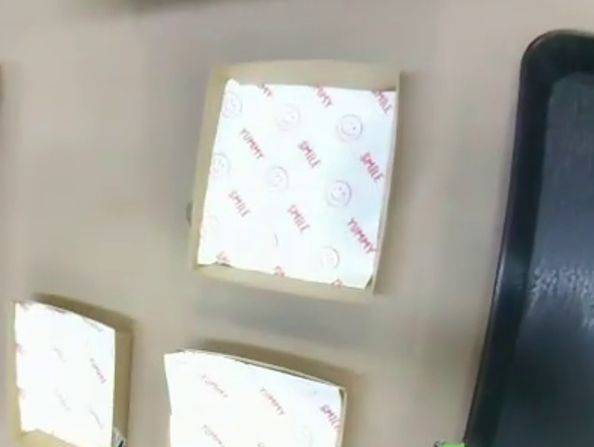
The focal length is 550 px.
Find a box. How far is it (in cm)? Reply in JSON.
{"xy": [299, 192], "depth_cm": 36.6}
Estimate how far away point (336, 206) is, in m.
0.356
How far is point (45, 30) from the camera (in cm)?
45.5
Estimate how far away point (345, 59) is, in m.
0.341
